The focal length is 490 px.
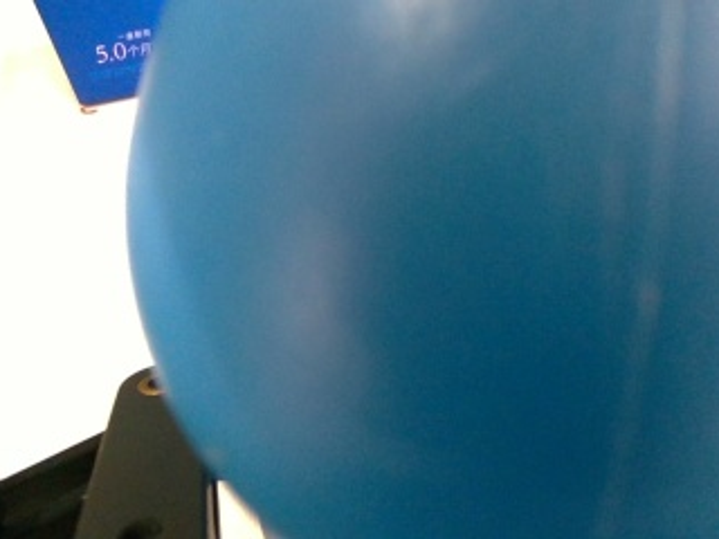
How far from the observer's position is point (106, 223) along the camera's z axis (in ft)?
0.79

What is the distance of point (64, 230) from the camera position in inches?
9.36

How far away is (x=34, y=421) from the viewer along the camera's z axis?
17.8 centimetres

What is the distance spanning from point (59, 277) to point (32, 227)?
40 millimetres

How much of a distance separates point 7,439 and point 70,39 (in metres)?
0.22

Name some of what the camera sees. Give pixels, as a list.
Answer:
- bottle (472, 270)

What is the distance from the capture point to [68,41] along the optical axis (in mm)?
273

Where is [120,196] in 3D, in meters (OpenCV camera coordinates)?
(-0.124, -0.038, 0.253)

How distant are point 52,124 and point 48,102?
0.03 m

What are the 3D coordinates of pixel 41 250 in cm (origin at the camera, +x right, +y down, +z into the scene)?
(-15.0, -0.9, 22.9)

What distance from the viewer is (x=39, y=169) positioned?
0.872 feet

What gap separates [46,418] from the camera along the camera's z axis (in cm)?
17.9

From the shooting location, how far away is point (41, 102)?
0.31m

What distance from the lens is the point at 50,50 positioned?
346mm
